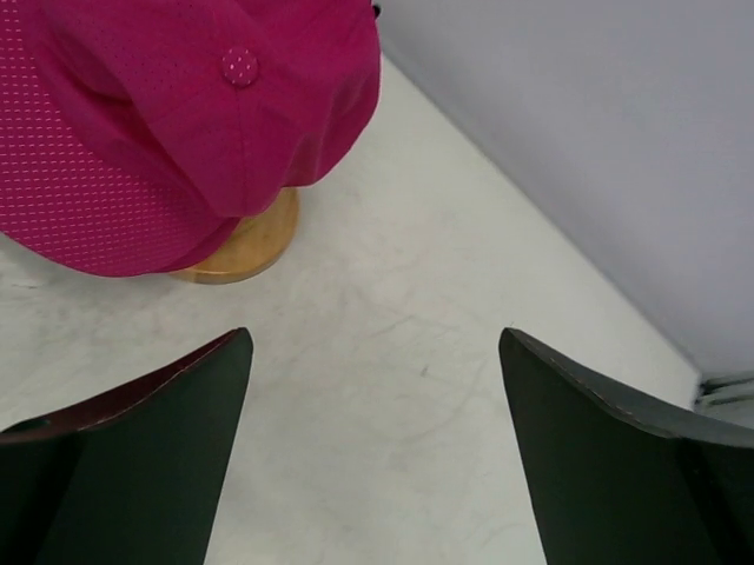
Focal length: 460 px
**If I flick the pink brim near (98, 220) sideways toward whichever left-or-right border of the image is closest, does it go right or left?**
left

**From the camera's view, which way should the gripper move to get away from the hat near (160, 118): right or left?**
right

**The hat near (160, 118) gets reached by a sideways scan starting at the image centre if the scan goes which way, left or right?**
left

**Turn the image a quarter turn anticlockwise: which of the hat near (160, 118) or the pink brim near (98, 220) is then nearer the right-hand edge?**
the pink brim

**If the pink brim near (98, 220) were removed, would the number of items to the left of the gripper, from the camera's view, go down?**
yes

